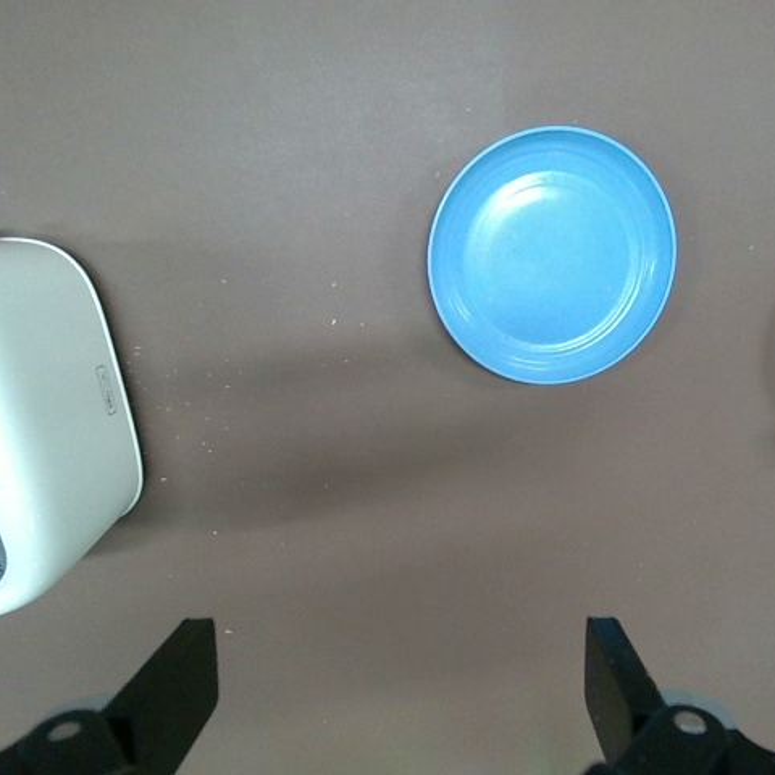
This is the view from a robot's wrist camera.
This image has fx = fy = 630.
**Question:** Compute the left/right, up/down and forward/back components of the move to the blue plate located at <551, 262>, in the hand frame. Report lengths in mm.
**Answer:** right: 97 millimetres, then up: 138 millimetres, then forward: 353 millimetres

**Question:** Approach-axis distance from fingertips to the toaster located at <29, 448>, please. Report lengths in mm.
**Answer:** around 202 millimetres

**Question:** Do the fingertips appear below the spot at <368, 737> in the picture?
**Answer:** no

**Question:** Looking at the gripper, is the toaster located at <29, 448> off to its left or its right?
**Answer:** left

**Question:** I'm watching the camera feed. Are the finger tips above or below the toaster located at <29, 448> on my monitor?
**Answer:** below

